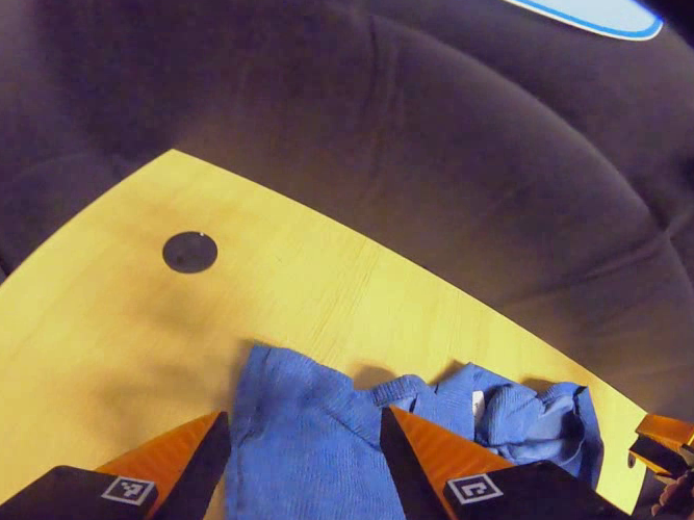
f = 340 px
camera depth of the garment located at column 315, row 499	22.0 centimetres
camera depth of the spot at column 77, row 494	4.4 centimetres
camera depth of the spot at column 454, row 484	7.1 centimetres
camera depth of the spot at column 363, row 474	25.6 centimetres
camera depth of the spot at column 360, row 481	24.9 centimetres
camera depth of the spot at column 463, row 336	42.7 centimetres
